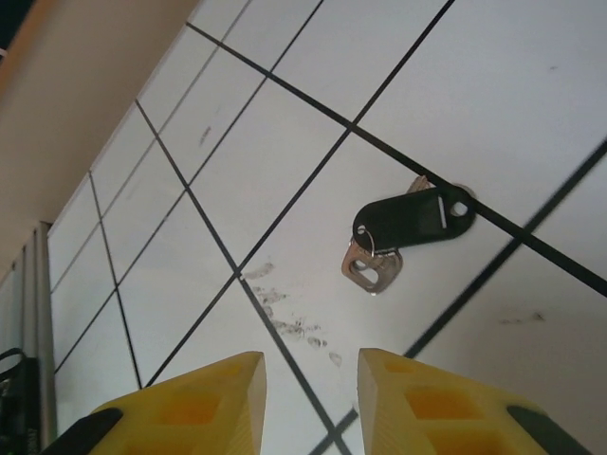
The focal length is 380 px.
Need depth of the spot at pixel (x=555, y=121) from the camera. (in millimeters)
131 mm
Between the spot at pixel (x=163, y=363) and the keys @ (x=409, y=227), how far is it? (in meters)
0.168 m
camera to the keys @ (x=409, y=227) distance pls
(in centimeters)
14.9 cm
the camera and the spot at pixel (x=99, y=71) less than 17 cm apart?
No
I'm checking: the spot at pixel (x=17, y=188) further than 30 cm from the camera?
Yes
